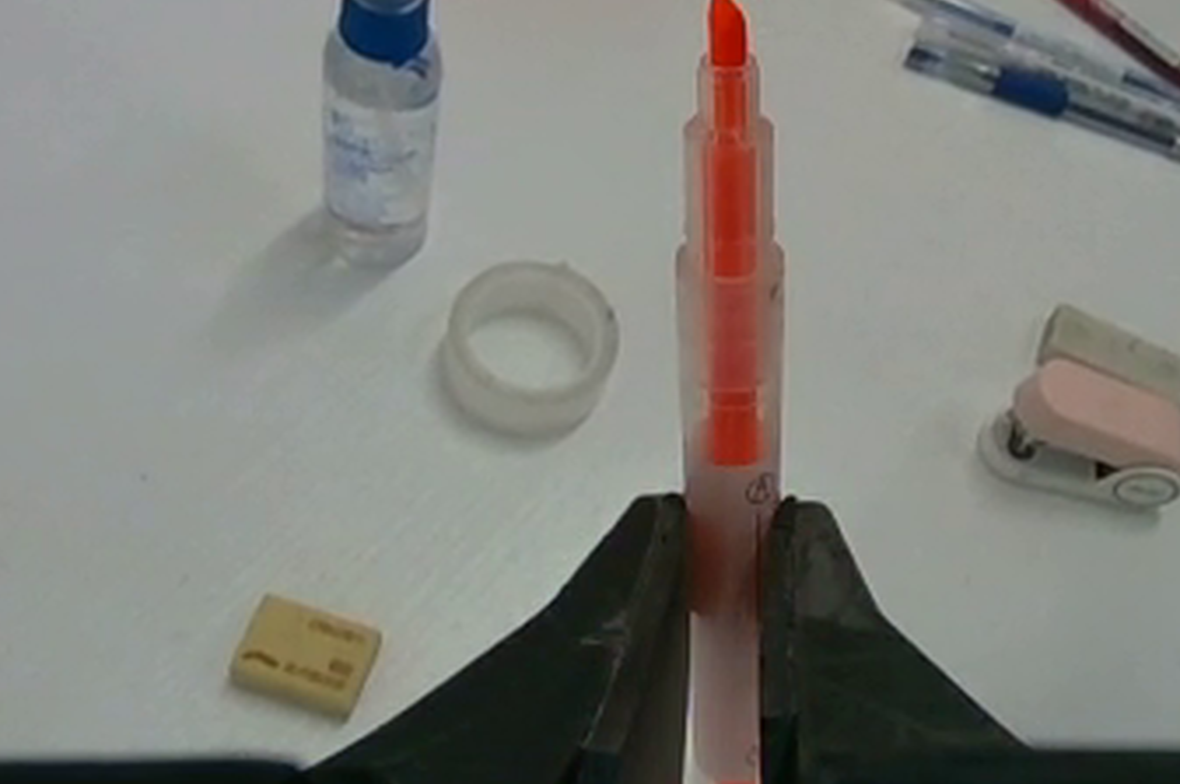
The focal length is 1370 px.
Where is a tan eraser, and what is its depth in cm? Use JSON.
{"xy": [306, 656], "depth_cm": 34.7}
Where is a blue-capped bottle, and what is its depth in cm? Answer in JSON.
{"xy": [379, 85], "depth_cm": 35.7}
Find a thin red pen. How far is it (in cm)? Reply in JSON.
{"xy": [730, 295], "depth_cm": 12.5}
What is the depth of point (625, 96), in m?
0.483
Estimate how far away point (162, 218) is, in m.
0.411
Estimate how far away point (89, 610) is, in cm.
35.0
